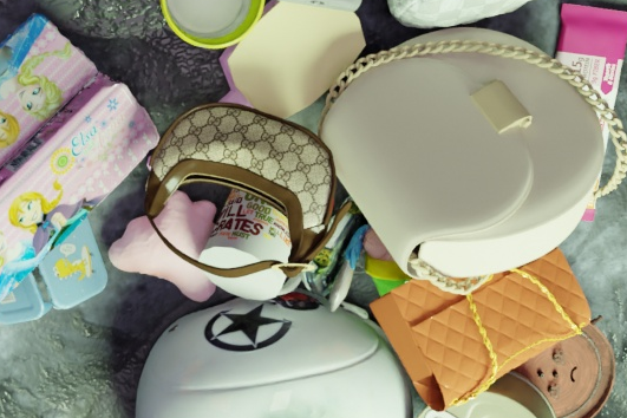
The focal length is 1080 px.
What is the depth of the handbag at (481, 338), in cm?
92.5
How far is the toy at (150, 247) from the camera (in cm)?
97.1
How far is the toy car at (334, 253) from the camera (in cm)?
98.2
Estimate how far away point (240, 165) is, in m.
0.861
